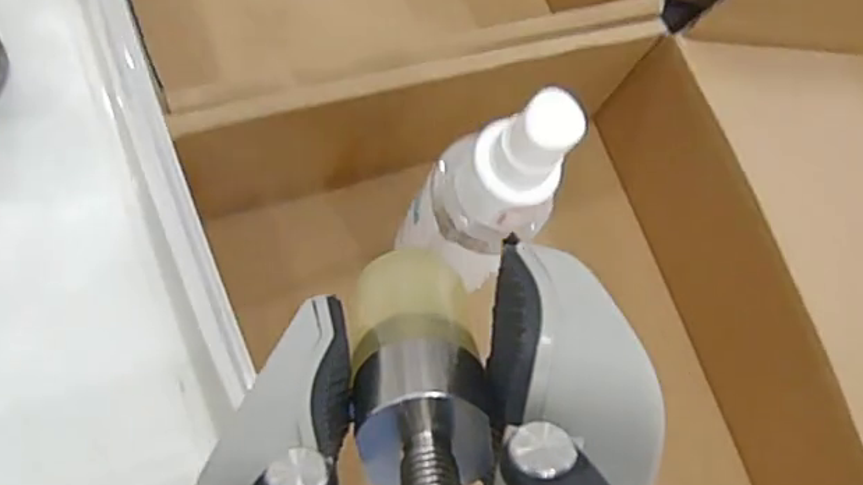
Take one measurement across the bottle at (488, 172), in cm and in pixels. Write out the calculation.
True span ≈ 3.5 cm
Edges: (449, 149), (551, 211)
Span in the image = √((551 − 449)² + (211 − 149)²) = 119 px
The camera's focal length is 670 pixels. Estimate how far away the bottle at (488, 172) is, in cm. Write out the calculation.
Distance = focal length × true span ÷ span in the image = 670 × 3.5 ÷ 119 = 19.7 cm
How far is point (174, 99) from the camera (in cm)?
22.0
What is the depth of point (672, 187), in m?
0.30
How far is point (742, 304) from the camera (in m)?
0.28
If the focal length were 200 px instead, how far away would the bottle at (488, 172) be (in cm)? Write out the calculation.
Distance = focal length × true span ÷ span in the image = 200 × 3.5 ÷ 119 = 5.9 cm
